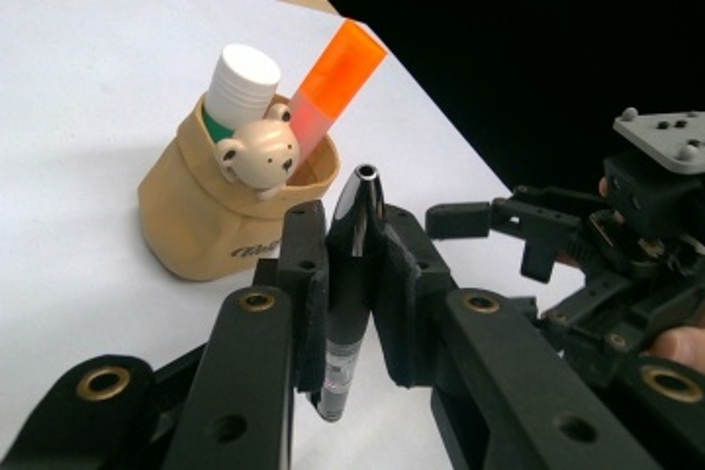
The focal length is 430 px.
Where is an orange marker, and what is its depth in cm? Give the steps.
Location: (353, 53)
Edge pixels: (306, 77), (345, 107)
Apparent span = sqrt((345 - 306)^2 + (107 - 77)^2) = 49 px
Physical span: about 2.4 cm
Distance from the camera = focal length * physical span / apparent span = 430 * 2.4 / 49 = 21.1 cm
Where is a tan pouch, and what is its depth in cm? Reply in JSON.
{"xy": [212, 228], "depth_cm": 19.3}
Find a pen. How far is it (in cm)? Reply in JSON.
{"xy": [355, 237], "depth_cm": 9.2}
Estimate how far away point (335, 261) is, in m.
0.10
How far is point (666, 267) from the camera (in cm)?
20.0
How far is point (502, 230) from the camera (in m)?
0.26
